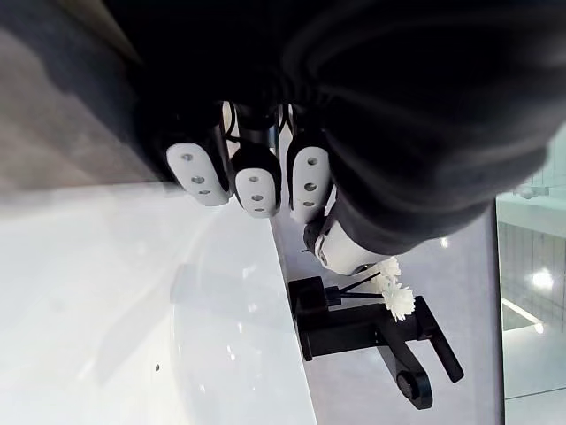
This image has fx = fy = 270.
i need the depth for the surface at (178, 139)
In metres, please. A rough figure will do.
0.09 m
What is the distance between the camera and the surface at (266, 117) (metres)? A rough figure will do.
0.09 m
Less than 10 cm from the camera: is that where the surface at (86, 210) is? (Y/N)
Y
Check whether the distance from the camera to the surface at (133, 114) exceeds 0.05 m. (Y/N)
Y
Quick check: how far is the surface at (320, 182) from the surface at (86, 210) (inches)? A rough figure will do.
3 in
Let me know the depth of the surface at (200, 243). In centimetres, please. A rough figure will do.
23 cm
